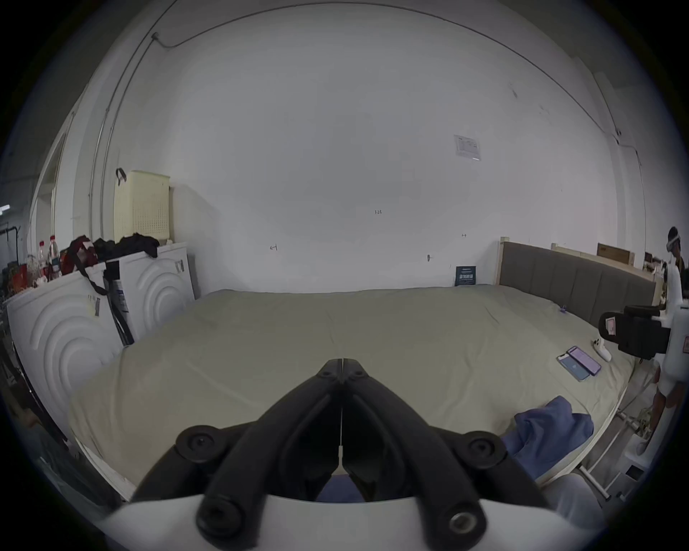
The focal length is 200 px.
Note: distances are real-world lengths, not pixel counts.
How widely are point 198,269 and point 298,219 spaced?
810 millimetres

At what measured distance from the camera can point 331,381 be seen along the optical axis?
8.7 centimetres

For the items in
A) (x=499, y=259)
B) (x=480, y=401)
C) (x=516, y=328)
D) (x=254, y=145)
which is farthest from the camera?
(x=499, y=259)

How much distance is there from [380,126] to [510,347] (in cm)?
132.2

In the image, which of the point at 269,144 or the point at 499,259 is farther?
the point at 499,259

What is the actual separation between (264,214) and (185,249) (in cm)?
57.2

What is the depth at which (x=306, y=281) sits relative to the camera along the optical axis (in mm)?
1226

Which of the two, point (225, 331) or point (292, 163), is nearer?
point (225, 331)

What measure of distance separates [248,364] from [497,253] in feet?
5.32

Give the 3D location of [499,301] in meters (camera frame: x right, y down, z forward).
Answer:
(0.815, 0.133, 0.870)

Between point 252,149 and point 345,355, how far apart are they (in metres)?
1.27

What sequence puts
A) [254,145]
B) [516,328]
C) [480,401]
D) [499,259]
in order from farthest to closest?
[499,259]
[254,145]
[516,328]
[480,401]

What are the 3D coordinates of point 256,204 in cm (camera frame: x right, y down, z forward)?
(-53.7, -43.6, 111.4)

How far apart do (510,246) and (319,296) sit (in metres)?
1.28

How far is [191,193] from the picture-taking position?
106.6 centimetres

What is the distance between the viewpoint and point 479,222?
1180 millimetres

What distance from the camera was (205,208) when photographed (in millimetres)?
1100

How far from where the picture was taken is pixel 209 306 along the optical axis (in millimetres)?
892

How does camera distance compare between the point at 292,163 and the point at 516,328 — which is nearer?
the point at 516,328

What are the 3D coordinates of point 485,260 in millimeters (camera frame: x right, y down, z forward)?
(1012, -117, 1241)

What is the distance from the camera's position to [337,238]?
1179 mm

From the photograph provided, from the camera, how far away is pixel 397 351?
581mm

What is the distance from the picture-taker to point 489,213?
3.819 ft
